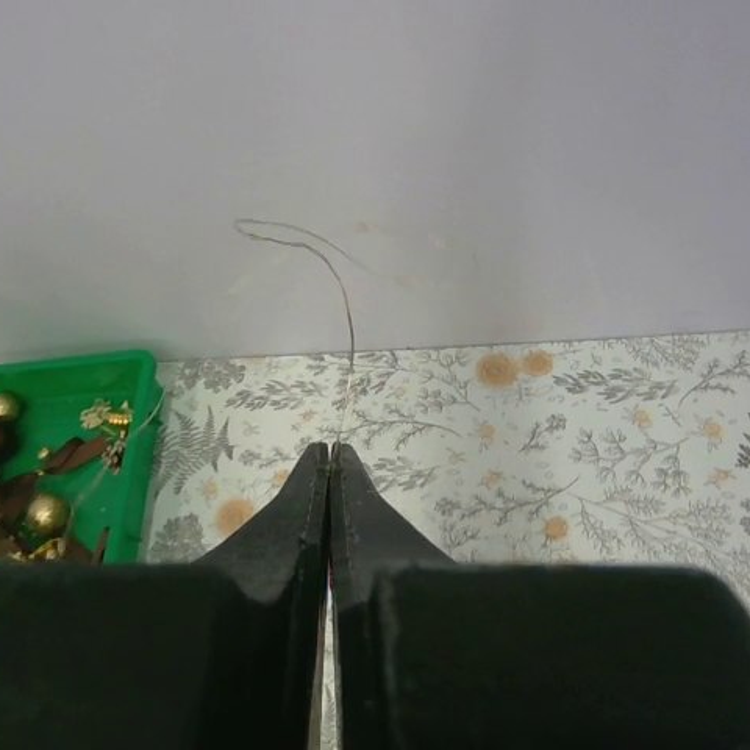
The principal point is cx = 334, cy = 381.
[request] From the gripper camera's point of view, where exactly is the gold ball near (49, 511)? Please answer with x, y, z in cm using the axes x right, y down, z forward.
[reply] -27.6, 12.6, 58.9
